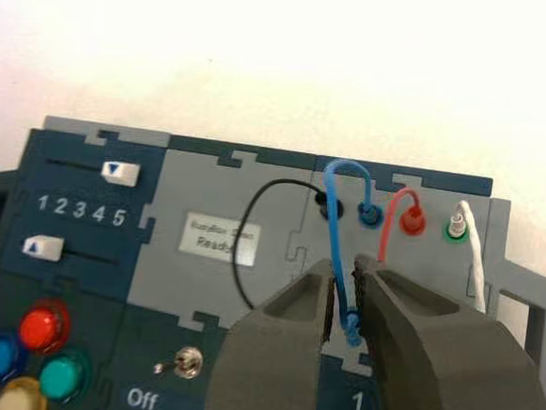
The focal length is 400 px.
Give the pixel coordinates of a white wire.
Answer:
(478, 267)

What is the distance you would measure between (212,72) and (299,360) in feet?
1.092

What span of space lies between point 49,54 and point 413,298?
454 mm

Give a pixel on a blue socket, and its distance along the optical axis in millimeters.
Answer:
[368, 215], 211 millimeters

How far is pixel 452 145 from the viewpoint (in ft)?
0.953

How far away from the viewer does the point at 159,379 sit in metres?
0.239

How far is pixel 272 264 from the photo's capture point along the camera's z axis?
9.12 inches

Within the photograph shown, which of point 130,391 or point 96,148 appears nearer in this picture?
point 130,391

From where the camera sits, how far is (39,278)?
0.275 meters

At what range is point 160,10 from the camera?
0.395 metres

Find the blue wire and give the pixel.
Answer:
(335, 219)

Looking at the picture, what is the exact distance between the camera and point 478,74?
29.3 centimetres

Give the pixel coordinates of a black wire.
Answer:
[234, 257]

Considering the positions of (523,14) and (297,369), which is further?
(523,14)

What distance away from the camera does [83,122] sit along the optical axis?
0.944 feet

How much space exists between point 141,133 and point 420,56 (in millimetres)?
220

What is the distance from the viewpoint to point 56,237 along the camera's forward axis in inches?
10.85

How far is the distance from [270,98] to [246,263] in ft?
0.543

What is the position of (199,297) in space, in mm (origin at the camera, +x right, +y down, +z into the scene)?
(-42, 54, 241)

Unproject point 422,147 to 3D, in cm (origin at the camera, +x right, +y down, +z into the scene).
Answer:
(11.5, -4.5, 29.7)
